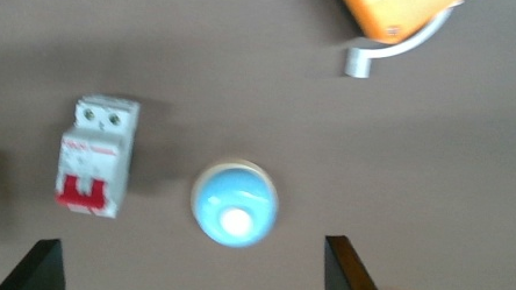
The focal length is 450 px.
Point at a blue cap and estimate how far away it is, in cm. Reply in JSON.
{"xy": [235, 205], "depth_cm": 32.2}
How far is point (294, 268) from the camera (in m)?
0.372
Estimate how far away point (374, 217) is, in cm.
36.6
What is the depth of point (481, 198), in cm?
36.5
